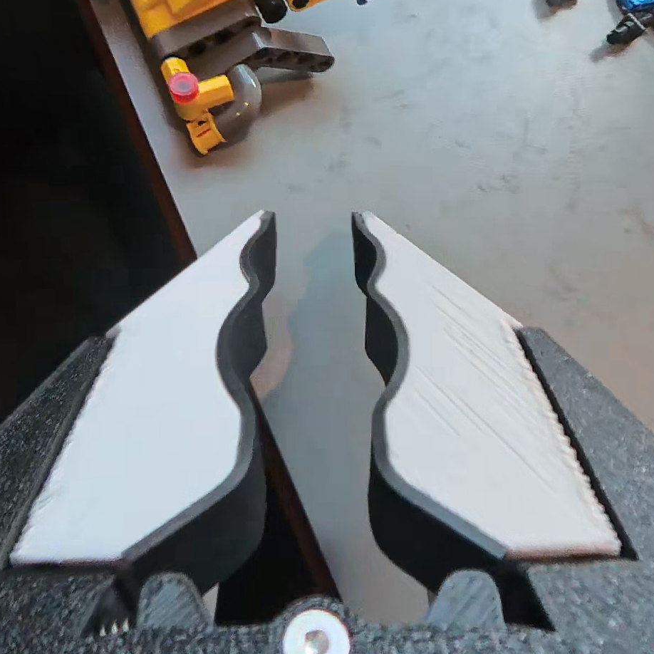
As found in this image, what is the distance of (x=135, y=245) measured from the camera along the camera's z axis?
15.24 inches

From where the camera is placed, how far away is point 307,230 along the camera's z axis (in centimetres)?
16.4

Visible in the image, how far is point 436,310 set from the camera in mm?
101

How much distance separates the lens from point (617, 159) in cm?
19.4

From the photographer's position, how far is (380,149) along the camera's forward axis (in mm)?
176

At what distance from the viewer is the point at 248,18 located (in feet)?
0.499

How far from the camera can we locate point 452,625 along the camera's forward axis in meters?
0.059

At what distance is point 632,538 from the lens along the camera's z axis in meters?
0.068
